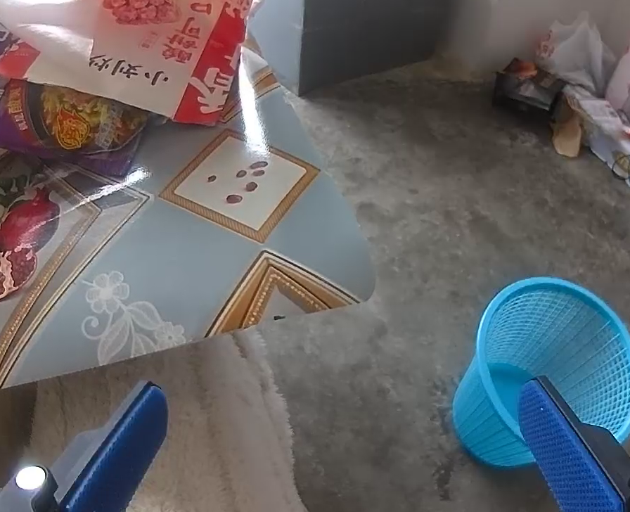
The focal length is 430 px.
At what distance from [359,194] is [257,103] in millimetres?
637

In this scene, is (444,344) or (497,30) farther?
(497,30)

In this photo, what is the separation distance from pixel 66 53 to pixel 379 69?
1.140 meters

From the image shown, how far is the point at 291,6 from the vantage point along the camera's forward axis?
941 millimetres

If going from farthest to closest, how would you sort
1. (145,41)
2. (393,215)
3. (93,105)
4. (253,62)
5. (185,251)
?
(393,215) → (253,62) → (145,41) → (93,105) → (185,251)

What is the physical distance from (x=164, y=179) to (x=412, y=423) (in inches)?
21.12

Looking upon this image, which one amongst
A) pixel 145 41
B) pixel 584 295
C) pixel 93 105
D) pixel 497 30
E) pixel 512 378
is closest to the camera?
pixel 93 105

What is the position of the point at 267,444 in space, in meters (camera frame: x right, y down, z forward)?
(-0.027, 0.104, 0.224)

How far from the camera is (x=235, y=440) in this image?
21.3 centimetres

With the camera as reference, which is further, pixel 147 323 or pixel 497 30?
pixel 497 30

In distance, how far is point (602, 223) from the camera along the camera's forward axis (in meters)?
0.894

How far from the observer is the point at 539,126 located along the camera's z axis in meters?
1.124

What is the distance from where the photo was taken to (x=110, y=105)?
0.234 metres

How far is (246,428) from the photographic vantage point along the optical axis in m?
0.222

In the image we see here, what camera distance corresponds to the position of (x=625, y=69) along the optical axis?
1037 mm

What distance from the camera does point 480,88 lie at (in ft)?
4.013

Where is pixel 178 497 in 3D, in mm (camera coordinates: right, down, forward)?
(-67, 114, 178)

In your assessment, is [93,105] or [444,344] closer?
[93,105]

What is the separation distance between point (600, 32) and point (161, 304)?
162.5 cm

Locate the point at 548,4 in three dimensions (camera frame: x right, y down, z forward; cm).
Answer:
(72.7, -81.6, 107.1)

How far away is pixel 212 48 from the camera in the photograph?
30.7 cm

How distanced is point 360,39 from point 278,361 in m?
0.883

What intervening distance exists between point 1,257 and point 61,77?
114mm
